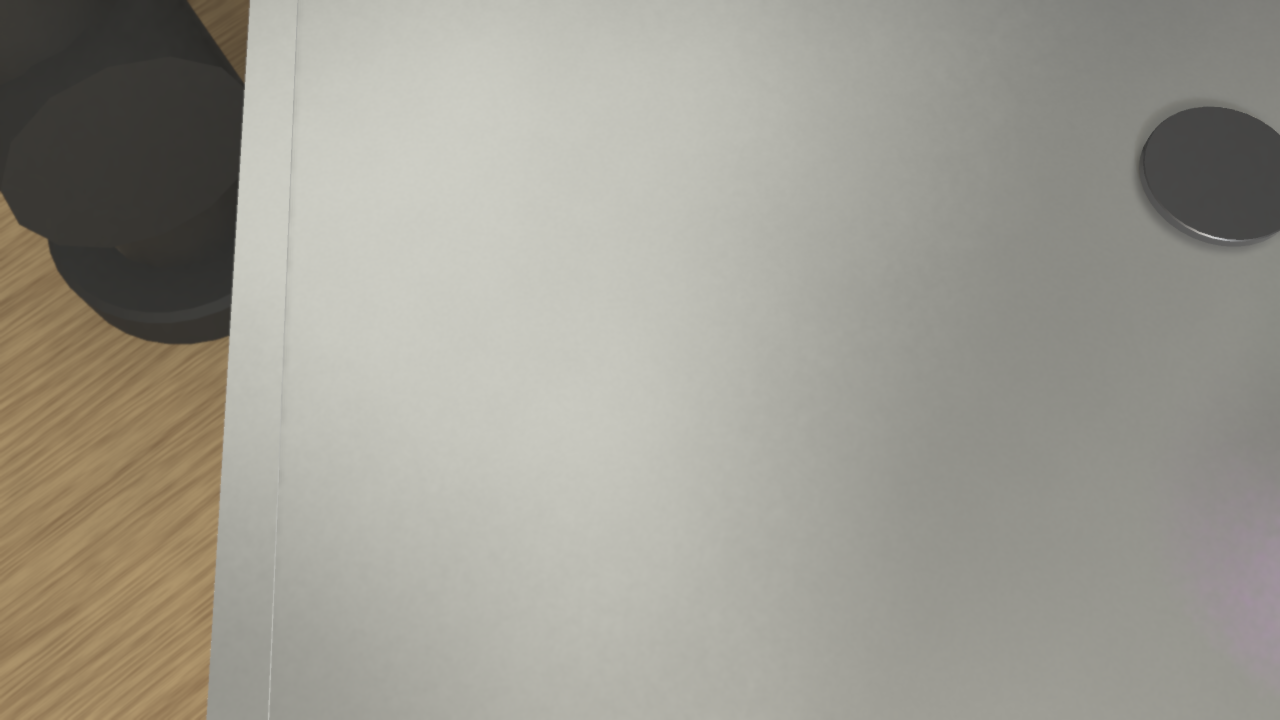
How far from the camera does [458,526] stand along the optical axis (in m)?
0.17

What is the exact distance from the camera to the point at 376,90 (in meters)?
0.20

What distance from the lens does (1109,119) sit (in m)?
0.19

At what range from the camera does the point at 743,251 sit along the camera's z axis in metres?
0.18

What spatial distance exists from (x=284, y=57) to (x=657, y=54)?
0.06m

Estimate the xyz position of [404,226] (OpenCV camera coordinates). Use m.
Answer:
(-0.038, -0.021, 0.185)

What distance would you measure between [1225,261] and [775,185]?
0.232 ft

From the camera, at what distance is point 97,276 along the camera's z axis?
1.934ft

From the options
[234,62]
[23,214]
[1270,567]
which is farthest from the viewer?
[234,62]

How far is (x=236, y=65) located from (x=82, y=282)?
17.0cm

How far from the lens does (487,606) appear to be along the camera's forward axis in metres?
0.16

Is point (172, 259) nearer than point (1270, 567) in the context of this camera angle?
No

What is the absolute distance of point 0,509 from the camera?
0.58 metres

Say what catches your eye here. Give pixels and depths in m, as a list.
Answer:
- coin [1214, 175]: 0.184 m

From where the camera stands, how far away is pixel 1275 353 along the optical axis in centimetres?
17.4

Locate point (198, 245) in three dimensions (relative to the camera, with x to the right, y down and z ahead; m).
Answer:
(-0.222, -0.058, 0.581)

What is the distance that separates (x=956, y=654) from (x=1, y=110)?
0.43 meters

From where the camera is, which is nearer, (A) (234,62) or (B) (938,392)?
(B) (938,392)
